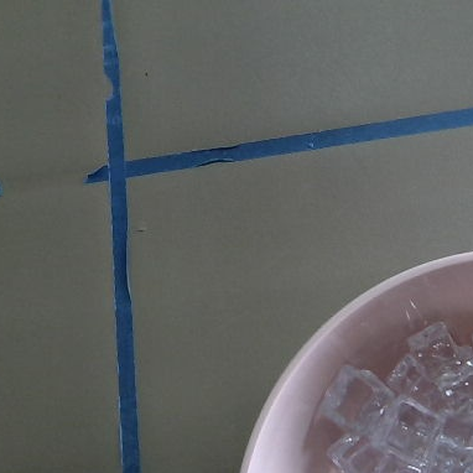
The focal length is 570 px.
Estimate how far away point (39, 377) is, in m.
0.318
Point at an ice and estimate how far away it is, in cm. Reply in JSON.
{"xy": [357, 398], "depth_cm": 25.8}
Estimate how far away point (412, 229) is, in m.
0.313
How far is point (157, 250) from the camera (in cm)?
32.4
